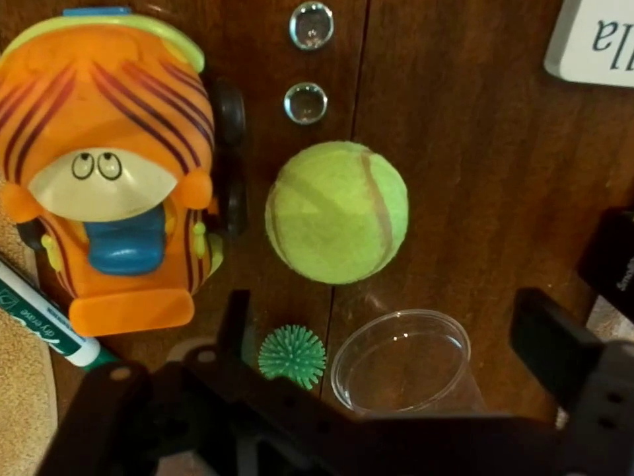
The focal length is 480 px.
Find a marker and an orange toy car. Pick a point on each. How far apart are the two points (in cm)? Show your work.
Marker: pixel (24, 301), depth ≈ 22.6 cm
Orange toy car: pixel (109, 146), depth ≈ 15.8 cm
Offset in the image plane ≈ 8.8 cm
Depth offset = 22.6 - 15.8 = 6.8 cm
Straight-line distance = √(offset in the image plane² + depth offset²) = √(8.8² + 6.8²) = 11.1 cm
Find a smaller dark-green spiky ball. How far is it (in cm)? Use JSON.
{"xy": [293, 355], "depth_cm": 26.7}
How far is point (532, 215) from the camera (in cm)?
27.4
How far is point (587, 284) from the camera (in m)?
0.29
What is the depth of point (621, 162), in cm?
26.6
